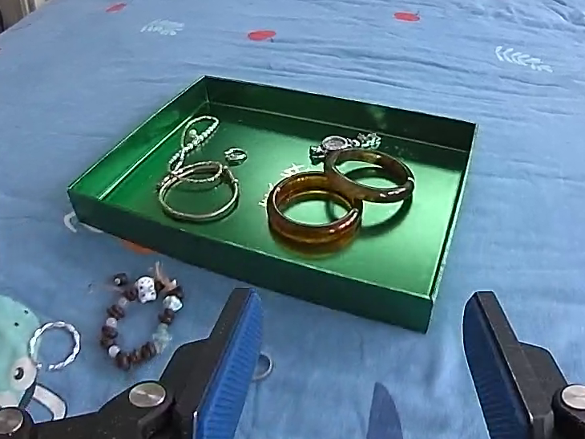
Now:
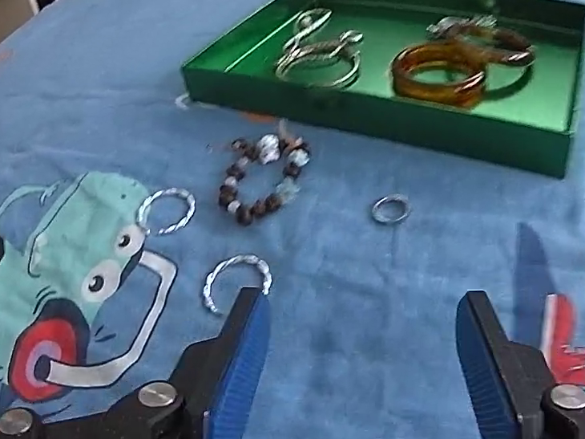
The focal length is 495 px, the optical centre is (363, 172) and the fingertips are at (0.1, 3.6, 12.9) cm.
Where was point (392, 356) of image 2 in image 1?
out of view
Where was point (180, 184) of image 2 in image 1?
[67, 317]
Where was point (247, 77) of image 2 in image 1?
[124, 210]
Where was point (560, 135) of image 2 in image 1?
[421, 298]
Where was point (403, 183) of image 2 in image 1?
[269, 337]
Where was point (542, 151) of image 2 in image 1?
[404, 309]
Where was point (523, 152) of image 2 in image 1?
[385, 310]
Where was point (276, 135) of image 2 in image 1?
[153, 276]
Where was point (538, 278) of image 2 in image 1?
out of view
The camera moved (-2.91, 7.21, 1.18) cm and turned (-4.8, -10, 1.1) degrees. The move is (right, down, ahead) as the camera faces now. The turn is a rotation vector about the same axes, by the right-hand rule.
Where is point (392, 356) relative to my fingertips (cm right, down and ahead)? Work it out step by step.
Match in image 1: out of view, so can't triangulate
Depth ≈ 21.5 cm
Right of the camera ≈ 1.3 cm
Down from the camera ≈ 8.4 cm
Offset = (right, down, depth) − fingertips = (1.3, 8.4, 21.5) − (0.1, 3.6, 12.9) = (1.2, 4.8, 8.6) cm
Between the fingers? no
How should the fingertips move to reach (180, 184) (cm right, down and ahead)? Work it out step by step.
Match in image 1: (67, 317)
Lens distortion: too large to triangulate
Depth ≈ 32.1 cm
Right of the camera ≈ -12.4 cm
Down from the camera ≈ 0.8 cm
Offset = (right, down, depth) − fingertips = (-12.4, 0.8, 32.1) − (0.1, 3.6, 12.9) = (-12.5, -2.8, 19.2) cm
Between the fingers? no
